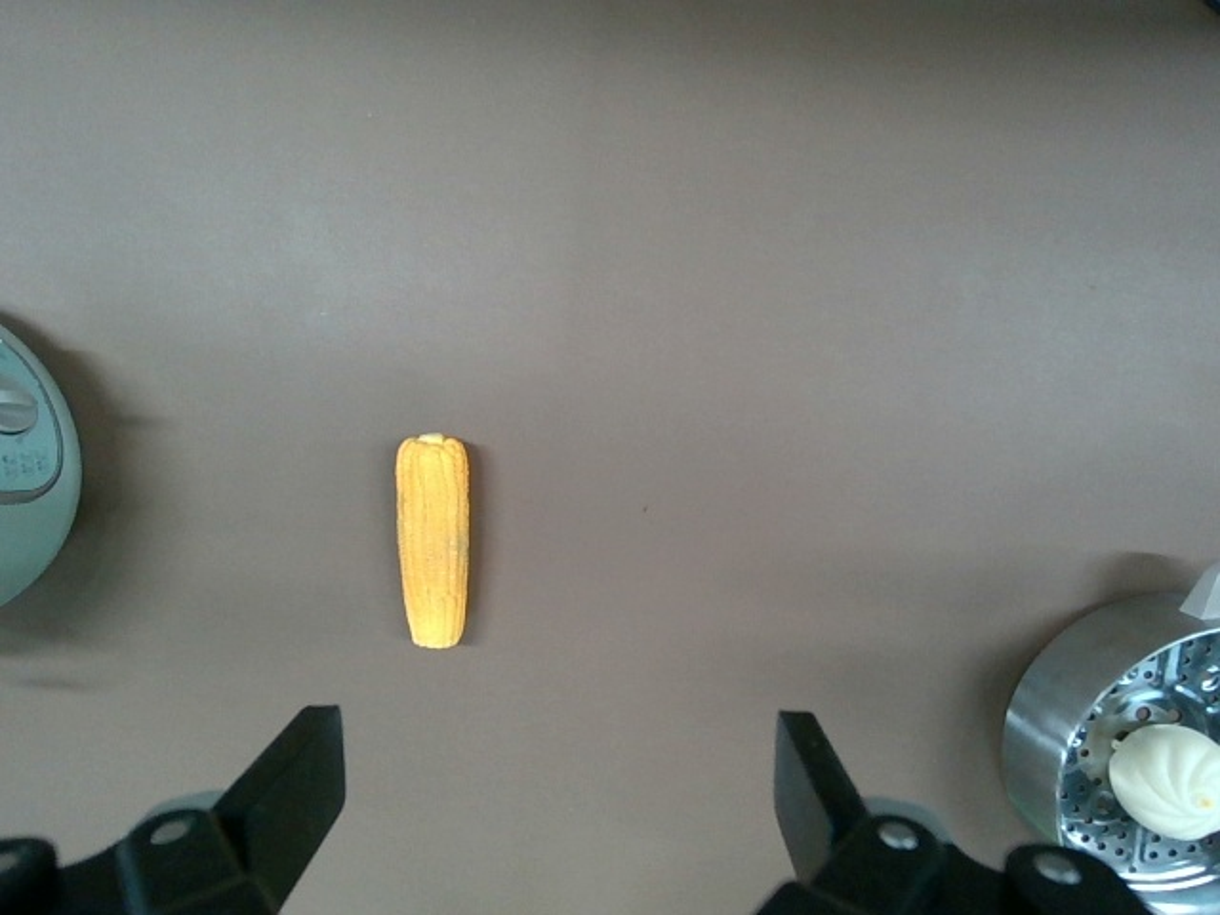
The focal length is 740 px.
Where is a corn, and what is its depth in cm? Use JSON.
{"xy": [429, 467], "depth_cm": 51.2}
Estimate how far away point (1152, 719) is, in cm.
54.2
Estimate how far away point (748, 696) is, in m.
0.567
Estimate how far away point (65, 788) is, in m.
0.595
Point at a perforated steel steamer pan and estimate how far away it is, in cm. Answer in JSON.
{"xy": [1129, 668], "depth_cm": 48.1}
